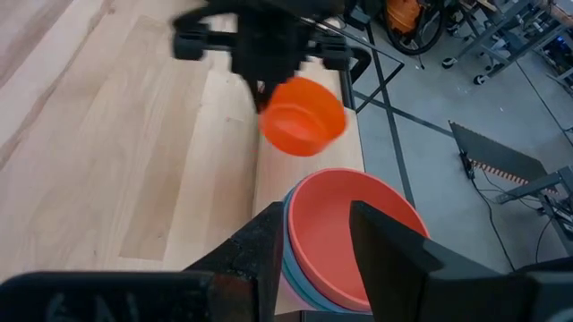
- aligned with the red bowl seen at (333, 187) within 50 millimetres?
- No.
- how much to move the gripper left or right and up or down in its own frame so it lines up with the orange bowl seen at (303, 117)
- Right 11 millimetres, then down 29 millimetres.
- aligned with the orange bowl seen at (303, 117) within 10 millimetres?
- No.
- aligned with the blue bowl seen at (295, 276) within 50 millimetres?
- No.
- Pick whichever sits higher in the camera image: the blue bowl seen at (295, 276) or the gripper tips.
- The gripper tips.
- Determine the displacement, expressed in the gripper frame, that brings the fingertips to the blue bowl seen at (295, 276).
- Left 4 millimetres, then down 128 millimetres, then forward 108 millimetres.
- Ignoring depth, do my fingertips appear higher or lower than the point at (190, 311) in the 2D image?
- Higher.
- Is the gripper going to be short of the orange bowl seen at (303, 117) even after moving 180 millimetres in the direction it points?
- Yes.
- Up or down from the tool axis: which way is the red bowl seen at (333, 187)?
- Down.
